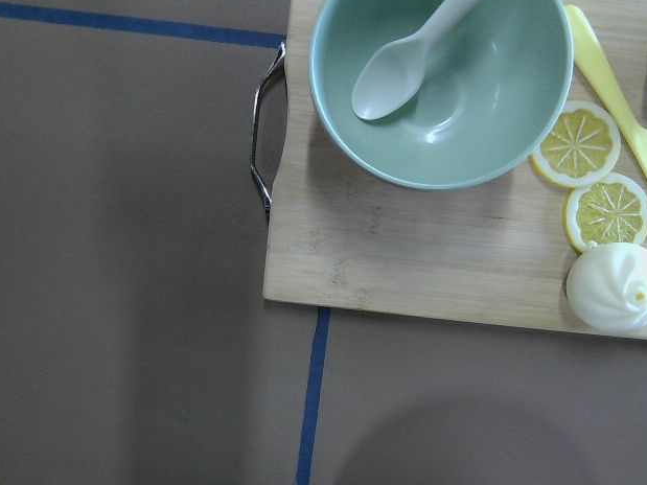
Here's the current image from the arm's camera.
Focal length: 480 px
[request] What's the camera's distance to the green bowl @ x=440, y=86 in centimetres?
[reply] Looks like 30.8 centimeters.
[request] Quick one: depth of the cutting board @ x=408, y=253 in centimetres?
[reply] Somewhere near 33.2 centimeters.
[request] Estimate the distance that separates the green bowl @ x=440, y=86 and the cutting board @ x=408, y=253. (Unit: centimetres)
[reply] Just about 11.1 centimeters.
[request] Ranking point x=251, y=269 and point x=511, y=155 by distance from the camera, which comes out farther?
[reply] Point x=251, y=269, it's more distant.
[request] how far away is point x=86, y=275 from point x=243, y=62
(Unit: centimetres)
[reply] About 18.6 centimeters, straight-line.
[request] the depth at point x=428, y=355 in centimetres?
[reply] 34.2 centimeters, roughly.
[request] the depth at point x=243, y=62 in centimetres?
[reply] About 33.3 centimeters from the camera.
